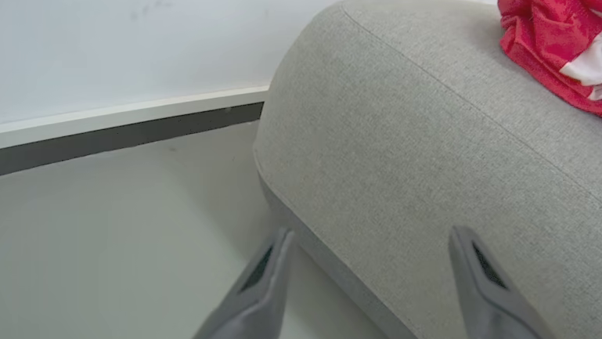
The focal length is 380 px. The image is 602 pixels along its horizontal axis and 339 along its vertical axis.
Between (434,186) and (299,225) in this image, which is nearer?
(434,186)

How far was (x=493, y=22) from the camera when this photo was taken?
1.326 feet

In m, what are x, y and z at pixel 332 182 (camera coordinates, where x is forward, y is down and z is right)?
(0.401, 0.014, 0.034)

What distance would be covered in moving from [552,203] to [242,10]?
0.508 metres

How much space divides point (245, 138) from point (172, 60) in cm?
18.3

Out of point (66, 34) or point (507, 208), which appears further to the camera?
point (66, 34)

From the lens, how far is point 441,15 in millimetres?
394

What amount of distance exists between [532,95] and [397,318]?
26.0 cm

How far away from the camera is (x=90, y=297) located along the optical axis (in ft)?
1.423

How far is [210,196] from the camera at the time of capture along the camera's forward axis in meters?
0.596

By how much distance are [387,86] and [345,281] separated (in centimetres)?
22.9

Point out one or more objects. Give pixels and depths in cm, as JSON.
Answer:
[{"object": "sofa", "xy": [488, 167], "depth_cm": 29.4}, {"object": "clothing", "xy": [549, 35], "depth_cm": 31.1}]

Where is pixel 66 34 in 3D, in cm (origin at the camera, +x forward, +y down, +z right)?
(47.6, -14.8, -25.8)

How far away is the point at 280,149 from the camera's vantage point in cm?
45.0

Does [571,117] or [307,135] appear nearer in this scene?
[571,117]

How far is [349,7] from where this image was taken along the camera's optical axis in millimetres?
402

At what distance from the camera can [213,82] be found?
0.656m

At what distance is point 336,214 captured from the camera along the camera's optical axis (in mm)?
408
